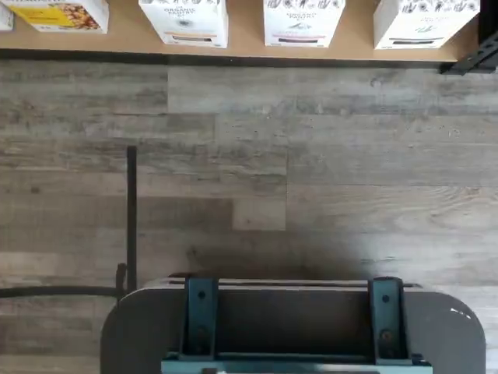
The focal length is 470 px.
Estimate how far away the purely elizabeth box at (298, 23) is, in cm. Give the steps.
Physical size ~ 11.9 cm
Edges: (264, 23), (338, 23)
Size in pixels = 338 - 264 = 74 px
Distance from the camera = focal length * physical size / size in pixels = 470 * 11.9 / 74 = 75.6 cm
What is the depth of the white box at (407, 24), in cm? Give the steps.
Physical size ~ 15.5 cm
Edges: (374, 24), (464, 24)
Size in pixels = 464 - 374 = 90 px
Distance from the camera = focal length * physical size / size in pixels = 470 * 15.5 / 90 = 80.9 cm
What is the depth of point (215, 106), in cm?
96.0
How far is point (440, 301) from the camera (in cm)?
64.9
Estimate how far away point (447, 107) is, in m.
0.951
